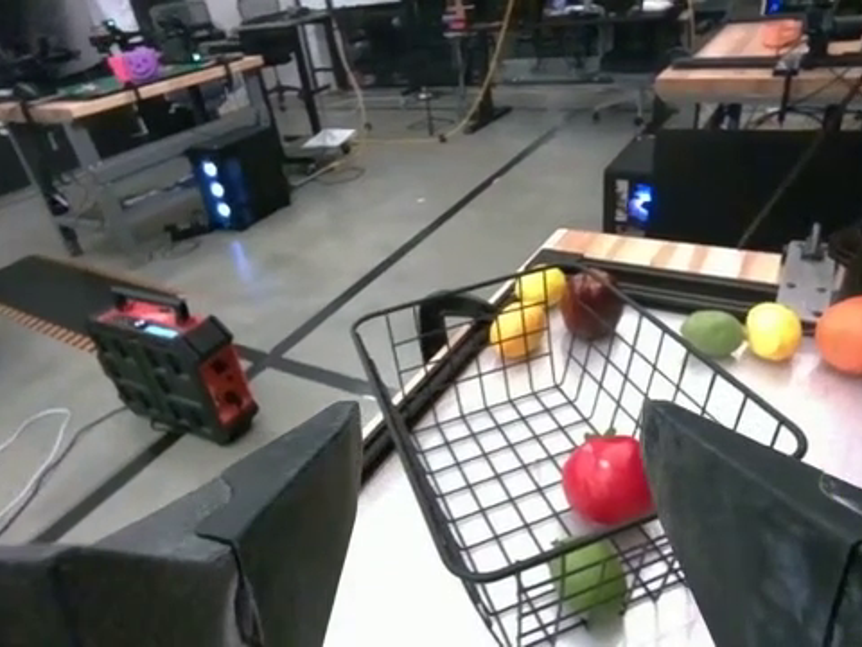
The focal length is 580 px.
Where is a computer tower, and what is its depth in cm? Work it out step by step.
Pixel: (236, 160)
Endpoints: (228, 132), (257, 221)
Size in the image = √((257 - 228)² + (221 - 132)²) = 94 px
Physical size ≈ 52.7 cm
Distance from the camera = focal length · physical size / size in the image = 580 · 52.7 / 94 = 325.2 cm
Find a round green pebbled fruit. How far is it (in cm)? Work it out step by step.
Pixel: (712, 329)
Endpoints: (691, 313), (735, 349)
Size in the image = √((735 - 691)² + (349 - 313)²) = 57 px
Physical size ≈ 5.6 cm
Distance from the camera = focal length · physical size / size in the image = 580 · 5.6 / 57 = 57.0 cm
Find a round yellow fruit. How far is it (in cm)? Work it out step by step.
Pixel: (771, 322)
Endpoints: (774, 302), (774, 360)
Size in the image = 360 - 302 = 58 px
Physical size ≈ 5.8 cm
Distance from the camera = focal length · physical size / size in the image = 580 · 5.8 / 58 = 58.0 cm
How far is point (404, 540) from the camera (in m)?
0.453
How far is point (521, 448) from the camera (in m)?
0.521
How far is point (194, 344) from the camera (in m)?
1.683
